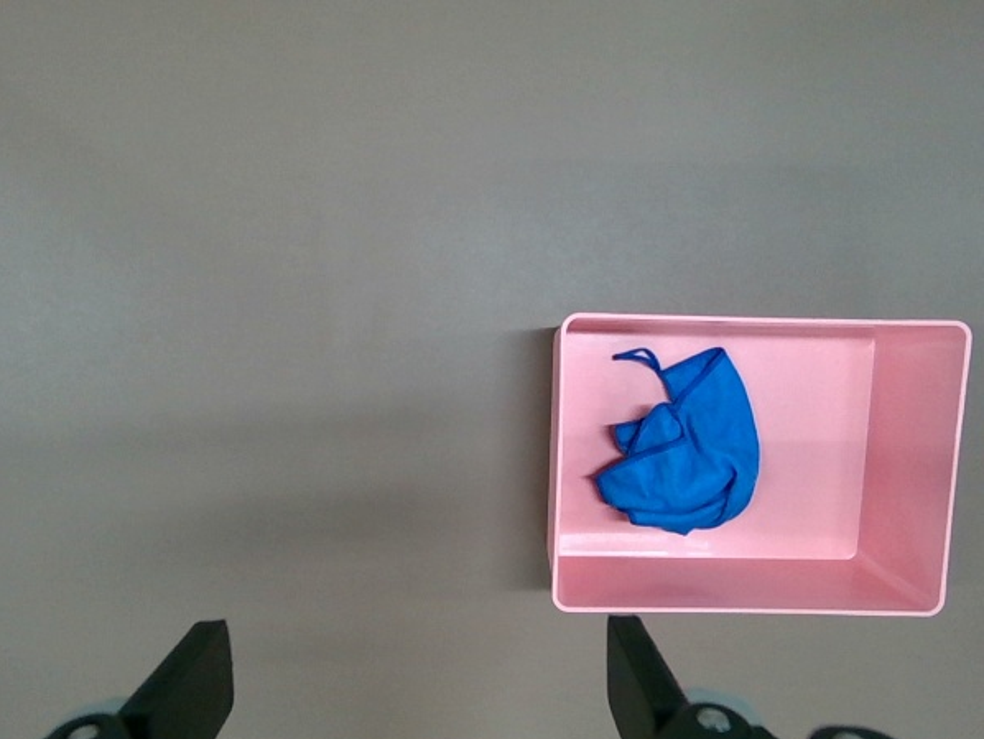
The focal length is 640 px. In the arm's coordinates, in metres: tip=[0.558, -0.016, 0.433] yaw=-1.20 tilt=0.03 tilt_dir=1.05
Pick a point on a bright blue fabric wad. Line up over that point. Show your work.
Bright blue fabric wad: at (685, 476)
Where the gripper would land: (455, 417)
Error right in the picture ≈ 0.203 m
Error up in the picture ≈ -0.050 m
Picture right, in the arm's axes = (cos(yaw), sin(yaw)) = (cos(-1.20), sin(-1.20)) = (0.362, -0.932)
Picture up, in the arm's axes = (-sin(yaw), cos(yaw)) = (0.932, 0.362)
Move = error right × picture right + error up × picture up = 0.203 × (0.362, -0.932) + (-0.050) × (0.932, 0.362) = (0.027, -0.207) m
Target = tip + move = (0.558, -0.016) + (0.027, -0.207) = (0.585, -0.223) m
Length of the move = √(0.027² + (-0.207)²) = 0.209 m
Already lined up (within 0.02 m)? 0.209 ≥ 0.02, so no
